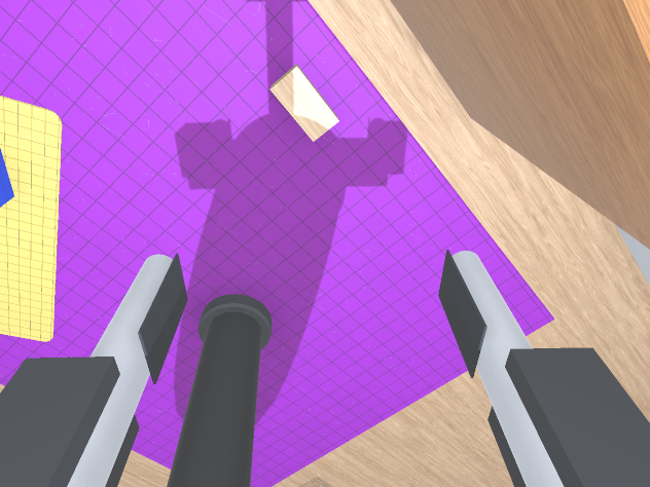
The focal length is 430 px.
What's the z-distance of the block at 304,103 from the camera? 40.5 cm
Order the surface at 163,165 and the surface at 406,471 by distance to the camera: which is closest? the surface at 163,165
What's the distance to the surface at 183,91 from the camera position? 40.8 cm
